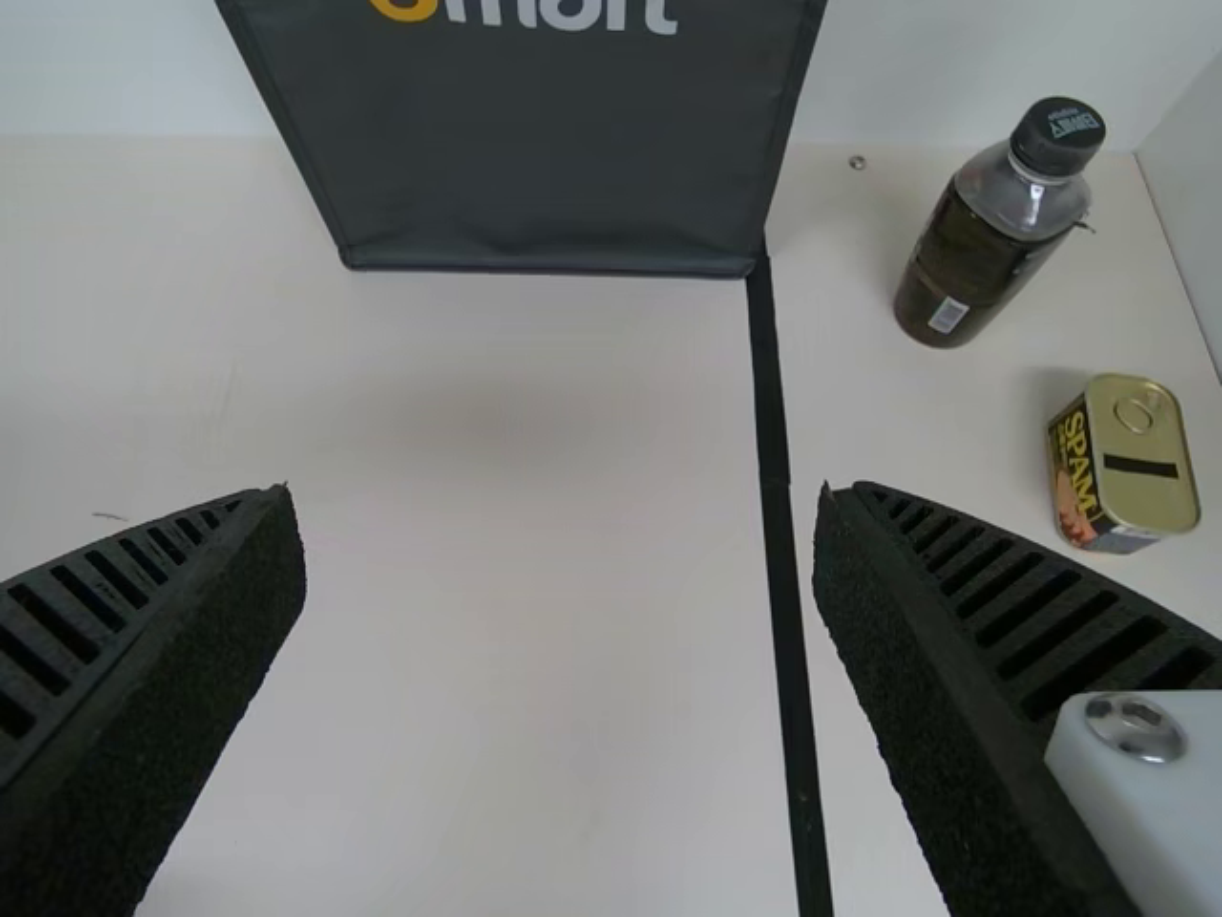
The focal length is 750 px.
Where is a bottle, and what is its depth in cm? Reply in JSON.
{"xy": [984, 237], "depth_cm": 42.7}
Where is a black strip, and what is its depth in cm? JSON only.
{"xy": [774, 449], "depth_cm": 48.3}
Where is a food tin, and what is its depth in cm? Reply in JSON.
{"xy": [1127, 469], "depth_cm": 43.0}
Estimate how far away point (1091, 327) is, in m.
0.529
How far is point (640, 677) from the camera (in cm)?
42.1
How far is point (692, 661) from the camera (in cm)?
42.5
